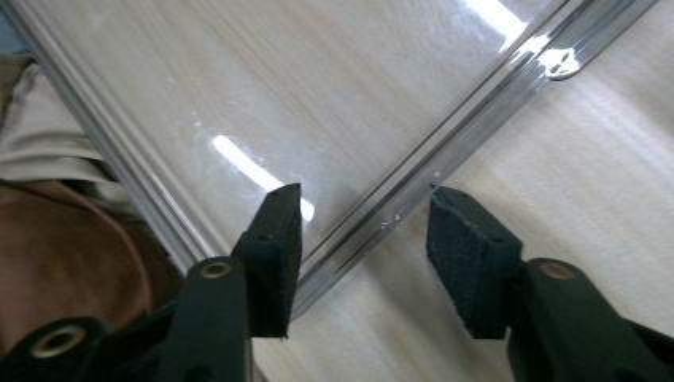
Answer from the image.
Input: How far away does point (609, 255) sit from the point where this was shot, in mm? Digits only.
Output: 96
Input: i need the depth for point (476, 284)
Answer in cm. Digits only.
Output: 7.0
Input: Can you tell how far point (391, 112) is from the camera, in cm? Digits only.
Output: 11.6
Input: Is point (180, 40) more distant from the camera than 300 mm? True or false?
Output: false
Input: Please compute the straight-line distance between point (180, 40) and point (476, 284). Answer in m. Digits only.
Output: 0.145
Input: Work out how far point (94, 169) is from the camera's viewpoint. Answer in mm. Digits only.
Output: 185
